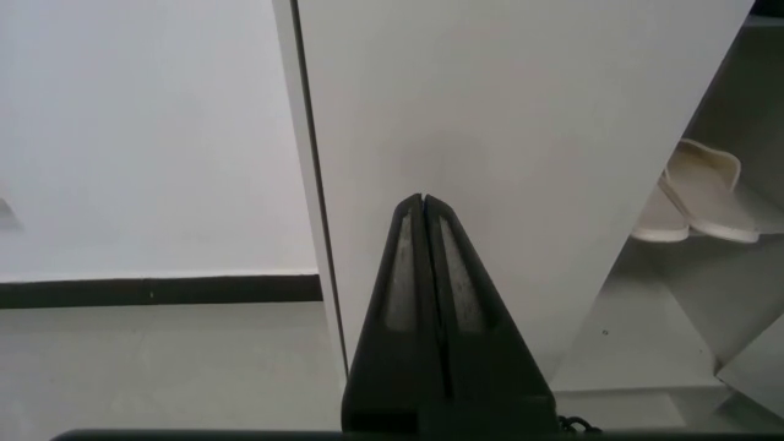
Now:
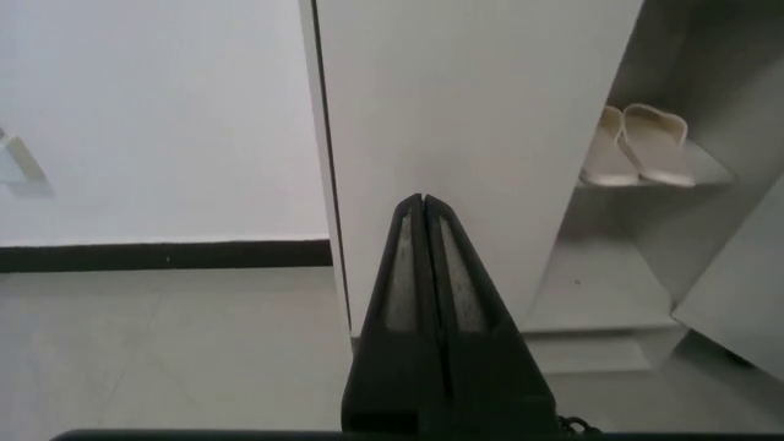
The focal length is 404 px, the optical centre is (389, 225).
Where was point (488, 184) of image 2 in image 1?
[512, 251]
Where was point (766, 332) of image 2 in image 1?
out of view
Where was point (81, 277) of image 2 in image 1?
[57, 313]
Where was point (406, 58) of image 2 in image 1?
[411, 110]
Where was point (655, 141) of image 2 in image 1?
[703, 181]
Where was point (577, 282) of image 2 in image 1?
[605, 333]
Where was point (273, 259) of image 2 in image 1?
[265, 295]
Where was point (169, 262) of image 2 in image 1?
[152, 298]
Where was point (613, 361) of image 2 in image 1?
[644, 421]
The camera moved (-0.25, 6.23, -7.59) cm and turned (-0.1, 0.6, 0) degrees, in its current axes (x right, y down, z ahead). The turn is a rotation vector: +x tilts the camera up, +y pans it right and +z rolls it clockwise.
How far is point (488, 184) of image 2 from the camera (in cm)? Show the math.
In image 1: (512, 251)
Lens distortion: small
Without the rotation = (512, 251) rotated by (0.1, -0.6, 0) degrees = (507, 250)
Disparity in y = 250 − 184 = 66 px
Pixels from centre = 250 − 225 = 25 px
Depth = (focal length × move down − pixels from centre × move ahead) / disparity = (404 × 6.23 − 25 × (-7.59)) / 66 = (2516.92 − (-189.75)) / 66 = 2706.67 / 66 = 41.0 cm
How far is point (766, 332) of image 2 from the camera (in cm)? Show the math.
In image 1: out of view, so can't triangulate
Depth by eye ≈ 51.4 cm
